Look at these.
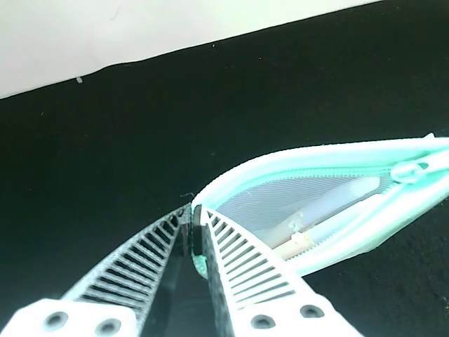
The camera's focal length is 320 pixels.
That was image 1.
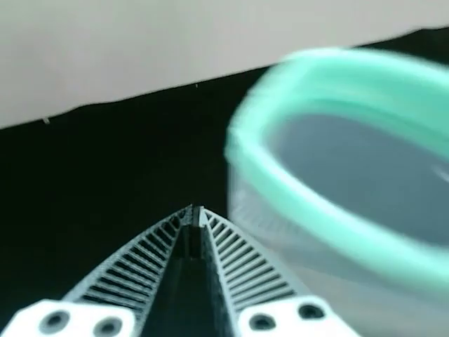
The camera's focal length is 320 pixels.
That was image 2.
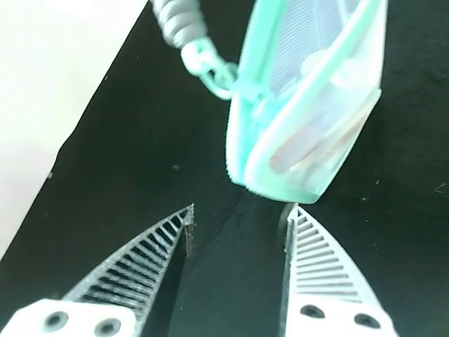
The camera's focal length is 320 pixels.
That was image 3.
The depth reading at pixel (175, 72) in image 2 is 0.38 metres.
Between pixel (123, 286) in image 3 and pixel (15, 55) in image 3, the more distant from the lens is pixel (15, 55) in image 3.
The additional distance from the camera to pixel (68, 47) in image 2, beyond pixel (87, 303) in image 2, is 0.25 metres.
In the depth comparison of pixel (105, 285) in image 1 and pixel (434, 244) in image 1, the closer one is pixel (105, 285) in image 1.
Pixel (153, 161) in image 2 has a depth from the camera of 0.34 metres.
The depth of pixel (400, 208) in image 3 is 0.28 metres.
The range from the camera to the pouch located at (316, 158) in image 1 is 0.16 metres.
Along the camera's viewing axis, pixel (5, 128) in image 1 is 0.29 metres out.
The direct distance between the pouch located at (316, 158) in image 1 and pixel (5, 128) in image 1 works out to 0.28 metres.
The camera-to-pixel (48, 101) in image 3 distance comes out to 0.46 metres.
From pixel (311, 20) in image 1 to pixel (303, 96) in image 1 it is 0.07 metres.
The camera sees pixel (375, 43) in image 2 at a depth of 0.39 metres.
